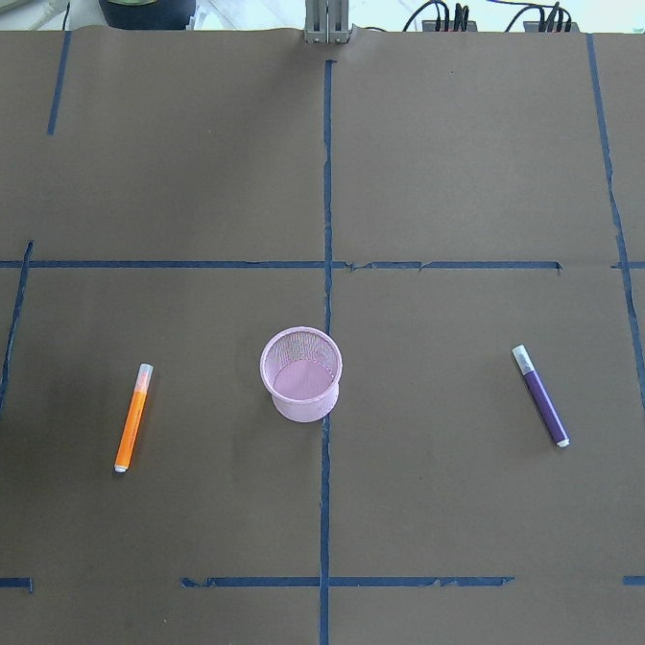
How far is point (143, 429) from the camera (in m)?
0.815
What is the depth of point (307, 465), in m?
0.798
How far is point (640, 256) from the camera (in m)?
0.903
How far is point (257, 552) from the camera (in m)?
0.765
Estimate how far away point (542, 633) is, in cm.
73.8
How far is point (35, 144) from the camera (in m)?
0.966
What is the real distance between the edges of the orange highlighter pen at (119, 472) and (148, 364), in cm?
13.6
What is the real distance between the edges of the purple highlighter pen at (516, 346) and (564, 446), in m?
0.136
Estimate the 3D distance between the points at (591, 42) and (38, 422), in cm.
96.5
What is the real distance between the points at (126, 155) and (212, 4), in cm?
41.4
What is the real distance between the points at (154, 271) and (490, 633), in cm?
60.7
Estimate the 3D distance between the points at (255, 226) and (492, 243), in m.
0.324
